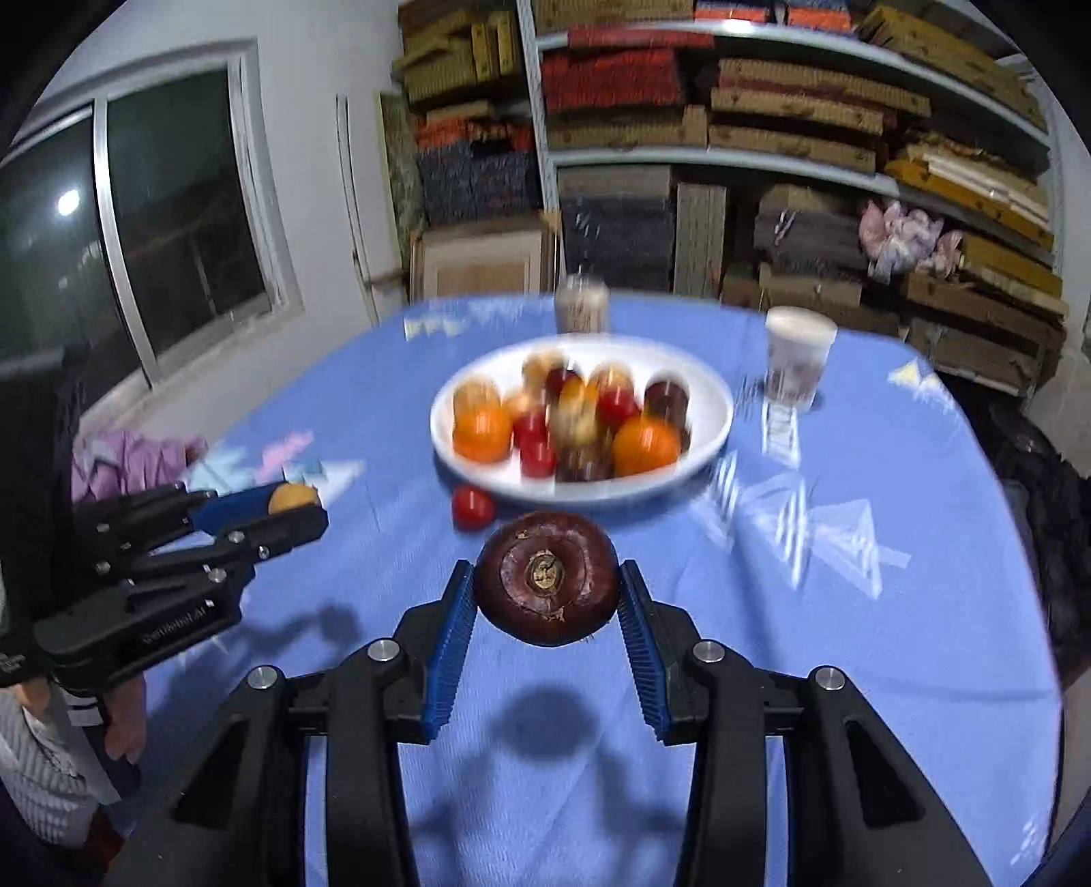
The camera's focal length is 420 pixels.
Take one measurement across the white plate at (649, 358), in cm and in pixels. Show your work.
Actual span: about 24.8 cm
Edge pixels: (430, 419), (731, 419)
Span in the image = 731 - 430 = 301 px
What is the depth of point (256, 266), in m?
1.089
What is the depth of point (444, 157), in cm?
134.6
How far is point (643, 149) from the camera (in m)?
1.015
